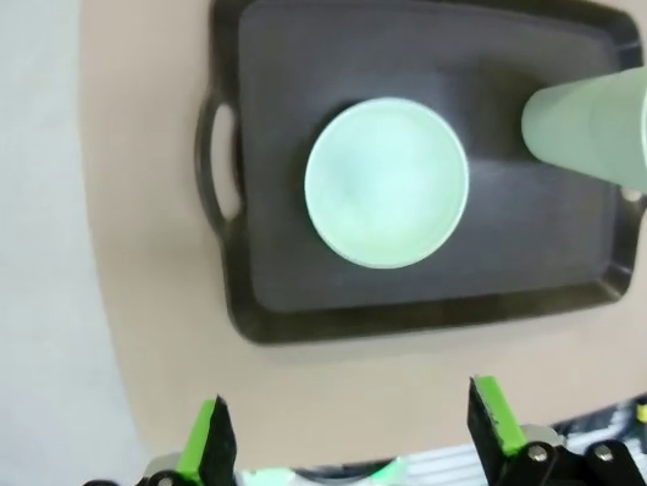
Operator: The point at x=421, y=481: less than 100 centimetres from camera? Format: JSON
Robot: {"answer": true}
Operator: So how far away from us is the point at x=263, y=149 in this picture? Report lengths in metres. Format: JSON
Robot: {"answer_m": 0.343}
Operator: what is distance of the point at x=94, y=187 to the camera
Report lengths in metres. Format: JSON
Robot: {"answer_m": 0.322}
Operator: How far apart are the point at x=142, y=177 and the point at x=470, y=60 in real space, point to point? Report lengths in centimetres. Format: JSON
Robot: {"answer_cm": 29.9}
